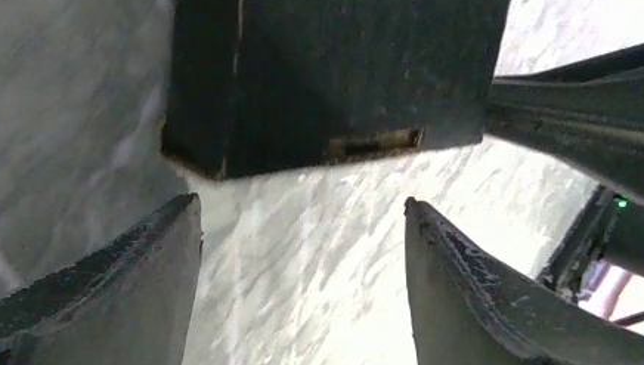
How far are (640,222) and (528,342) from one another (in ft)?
1.595

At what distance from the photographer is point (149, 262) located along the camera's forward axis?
10.7cm

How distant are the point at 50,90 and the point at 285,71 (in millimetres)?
43

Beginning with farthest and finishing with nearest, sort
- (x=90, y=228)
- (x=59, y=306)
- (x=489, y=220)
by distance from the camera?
(x=489, y=220) > (x=90, y=228) > (x=59, y=306)

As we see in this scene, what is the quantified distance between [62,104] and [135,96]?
0.016 meters

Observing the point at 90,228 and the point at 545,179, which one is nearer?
the point at 90,228

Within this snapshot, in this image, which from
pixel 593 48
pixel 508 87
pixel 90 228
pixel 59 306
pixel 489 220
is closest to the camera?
pixel 59 306

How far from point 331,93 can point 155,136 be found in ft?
0.136

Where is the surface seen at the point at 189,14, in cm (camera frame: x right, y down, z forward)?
(-2.5, -3.1, 11.7)

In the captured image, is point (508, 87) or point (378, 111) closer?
point (378, 111)

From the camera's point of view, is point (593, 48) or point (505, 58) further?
point (593, 48)

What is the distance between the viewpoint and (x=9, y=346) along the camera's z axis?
0.067 m

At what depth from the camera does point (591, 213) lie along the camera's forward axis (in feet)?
1.631

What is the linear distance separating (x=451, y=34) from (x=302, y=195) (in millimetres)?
69

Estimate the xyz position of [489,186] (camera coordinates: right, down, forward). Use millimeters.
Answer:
(83, 2, 314)

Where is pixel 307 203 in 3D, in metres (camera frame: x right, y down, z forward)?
(-0.004, 0.006, 0.196)

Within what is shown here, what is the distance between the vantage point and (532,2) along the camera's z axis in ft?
0.898

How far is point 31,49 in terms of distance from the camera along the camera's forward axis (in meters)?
0.110

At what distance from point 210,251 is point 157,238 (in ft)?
0.181

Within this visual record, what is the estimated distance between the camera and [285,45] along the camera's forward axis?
11.4 centimetres

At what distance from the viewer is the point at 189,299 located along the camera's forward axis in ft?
0.461

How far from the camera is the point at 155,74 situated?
5.25 inches

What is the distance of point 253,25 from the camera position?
10.7 cm
